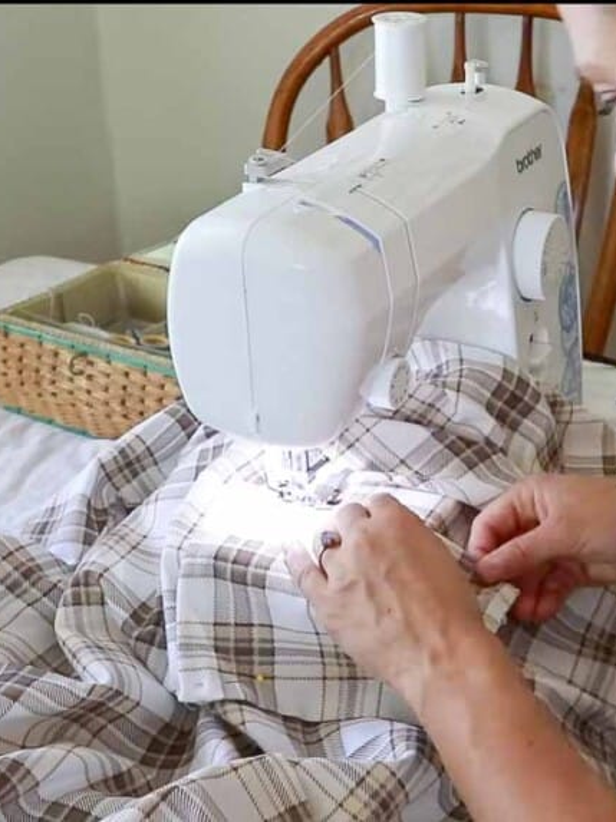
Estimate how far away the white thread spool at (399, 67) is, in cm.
110.4
